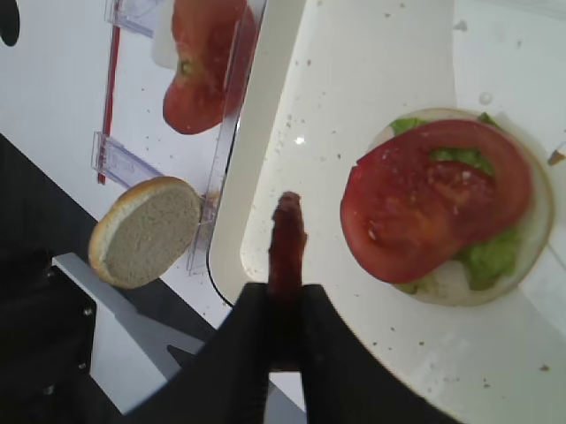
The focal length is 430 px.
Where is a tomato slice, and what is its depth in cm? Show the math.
Pixel: (411, 209)
Edge pixels: (348, 242), (513, 146)
Apparent size = √((513 - 348)² + (242 - 146)²) = 191 px
Actual size ≈ 8.8 cm
Distance from the camera = focal length · actual size / apparent size = 430 · 8.8 / 191 = 19.8 cm
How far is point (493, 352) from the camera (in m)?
0.217
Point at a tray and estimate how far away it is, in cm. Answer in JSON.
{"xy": [342, 66], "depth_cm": 24.5}
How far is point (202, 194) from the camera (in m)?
0.338
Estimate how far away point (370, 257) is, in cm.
21.5
